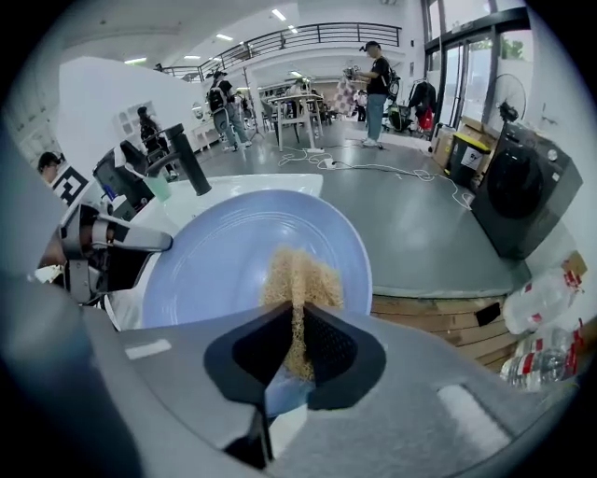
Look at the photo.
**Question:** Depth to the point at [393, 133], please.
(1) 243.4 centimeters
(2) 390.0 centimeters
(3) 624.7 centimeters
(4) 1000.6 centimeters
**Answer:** (1)

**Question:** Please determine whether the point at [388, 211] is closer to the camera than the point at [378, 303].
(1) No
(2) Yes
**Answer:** (1)

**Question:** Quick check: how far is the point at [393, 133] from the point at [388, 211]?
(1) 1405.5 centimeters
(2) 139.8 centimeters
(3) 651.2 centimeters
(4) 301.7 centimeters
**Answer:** (4)

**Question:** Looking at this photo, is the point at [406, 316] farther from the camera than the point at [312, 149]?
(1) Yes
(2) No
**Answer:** (2)

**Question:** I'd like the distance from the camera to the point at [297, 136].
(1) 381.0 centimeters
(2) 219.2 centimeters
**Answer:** (2)

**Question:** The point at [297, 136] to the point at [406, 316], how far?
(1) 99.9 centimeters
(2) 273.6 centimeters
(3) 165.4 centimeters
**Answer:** (2)

